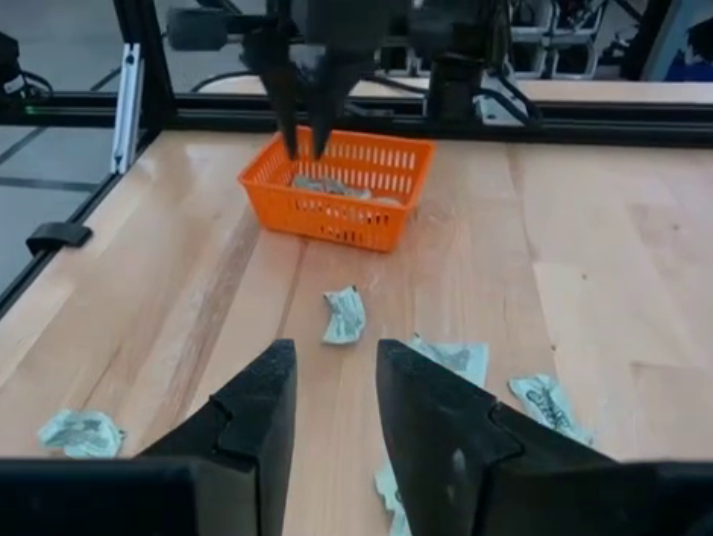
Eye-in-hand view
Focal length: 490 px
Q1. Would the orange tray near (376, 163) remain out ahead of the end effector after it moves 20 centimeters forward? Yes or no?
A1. Yes.

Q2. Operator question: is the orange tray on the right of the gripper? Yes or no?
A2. Yes.

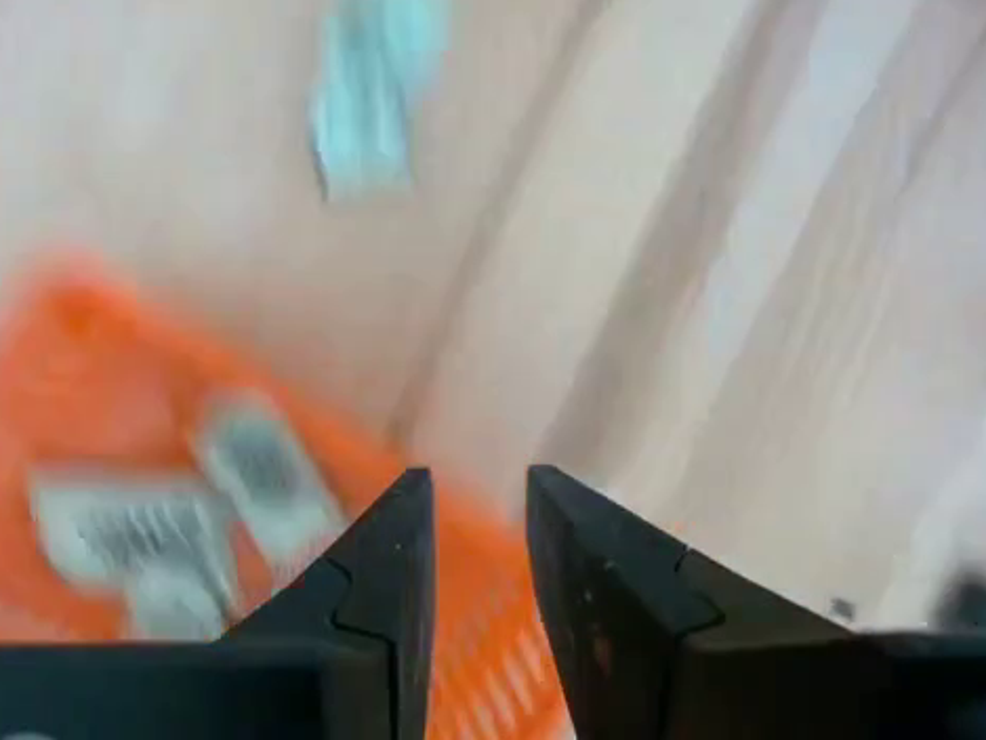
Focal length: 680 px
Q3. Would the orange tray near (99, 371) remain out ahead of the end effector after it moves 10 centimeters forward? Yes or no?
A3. No.

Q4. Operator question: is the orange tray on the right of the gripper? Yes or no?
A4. No.

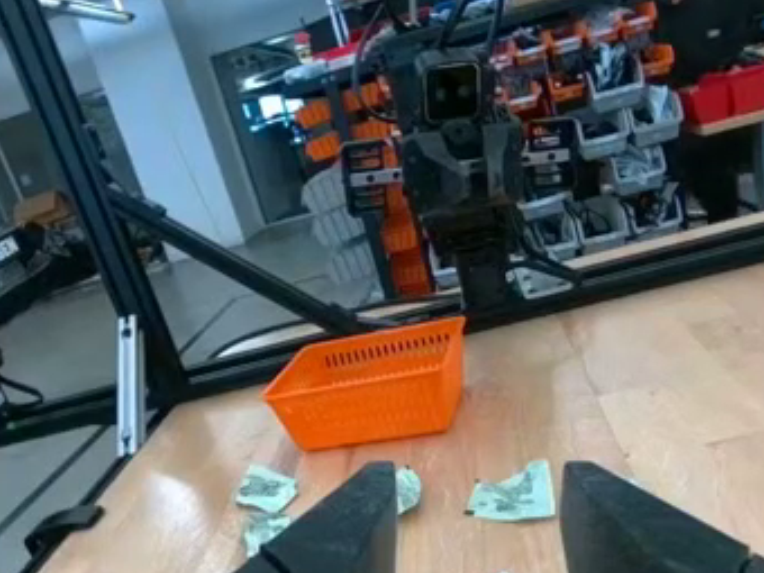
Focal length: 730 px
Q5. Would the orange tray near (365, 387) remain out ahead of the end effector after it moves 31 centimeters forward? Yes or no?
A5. Yes.

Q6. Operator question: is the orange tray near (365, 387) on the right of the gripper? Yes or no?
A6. No.

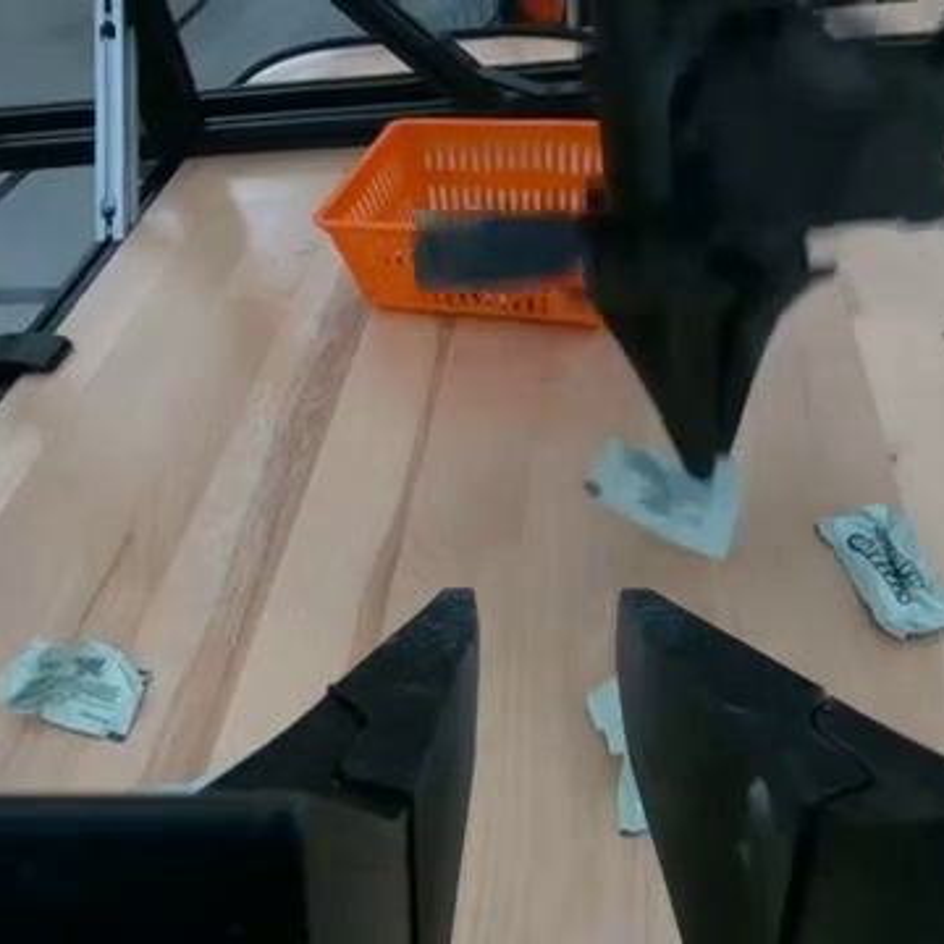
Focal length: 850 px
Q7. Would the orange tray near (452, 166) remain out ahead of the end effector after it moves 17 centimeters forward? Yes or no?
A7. Yes.

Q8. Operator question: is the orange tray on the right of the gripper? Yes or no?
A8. No.

